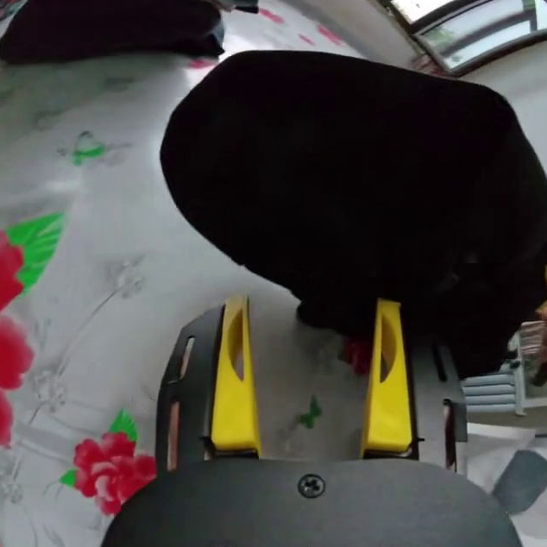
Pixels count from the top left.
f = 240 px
Question: Along the viewing direction, how far away is the spot at column 133, row 251? Report lengths in mm. Just the number.
Answer: 231

Question: Straight-line distance, the spot at column 108, row 357 to the spot at column 133, row 251? Report lengths in mm. Just the number.
Answer: 105

Question: If you measured straight from the spot at column 293, row 490 to the spot at column 321, row 356 with a ruler, what would you get? Report lengths in mm. Just the number.
Answer: 279

Question: Is the spot at column 293, row 490 set back farther from the camera than the spot at column 164, row 259?
Answer: No.

Question: please estimate depth for the spot at column 321, row 356
Report lengths in mm. Just the number.
Answer: 305

Question: In this image, is the spot at column 289, row 405 over 110 millimeters away from the camera?
Answer: Yes.

Question: Depth order question: does the spot at column 108, row 357 come after the spot at column 153, row 286 going away from the camera?
Answer: No.

